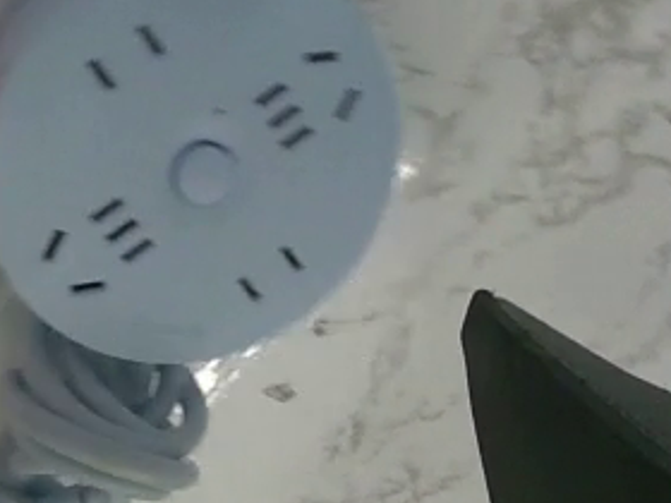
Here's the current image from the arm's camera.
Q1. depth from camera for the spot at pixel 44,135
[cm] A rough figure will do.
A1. 19 centimetres

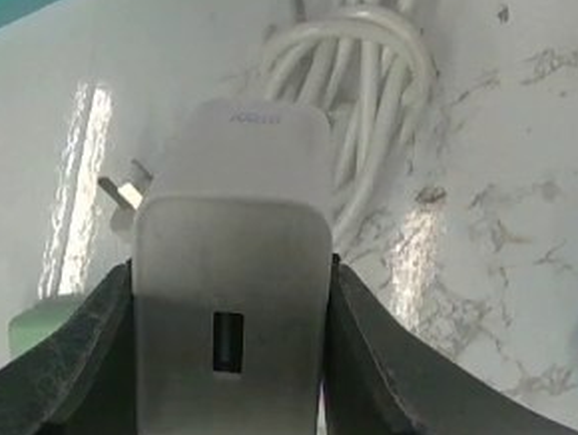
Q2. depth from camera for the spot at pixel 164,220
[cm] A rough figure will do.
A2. 12 centimetres

